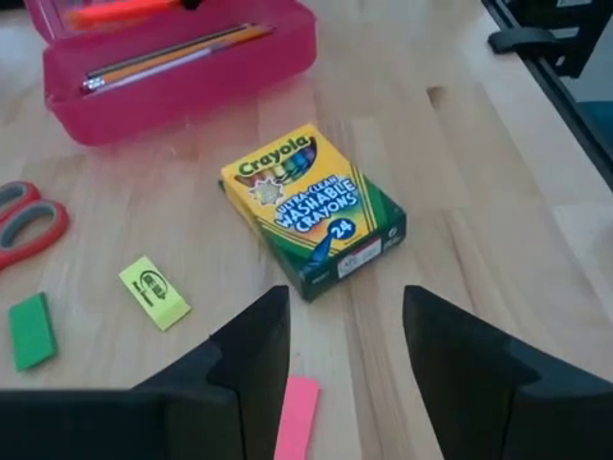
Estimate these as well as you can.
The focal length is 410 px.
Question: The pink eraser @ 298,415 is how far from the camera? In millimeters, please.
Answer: 194 mm.

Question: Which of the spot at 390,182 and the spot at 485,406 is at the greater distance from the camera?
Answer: The spot at 390,182.

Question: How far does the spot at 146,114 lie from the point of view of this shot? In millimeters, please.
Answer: 309 mm.

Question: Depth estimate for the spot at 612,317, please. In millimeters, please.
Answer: 213 mm.

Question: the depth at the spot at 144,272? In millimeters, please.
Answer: 248 mm.

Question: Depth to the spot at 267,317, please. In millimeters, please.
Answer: 86 mm.

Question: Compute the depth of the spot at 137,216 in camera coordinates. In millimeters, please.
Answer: 285 mm.

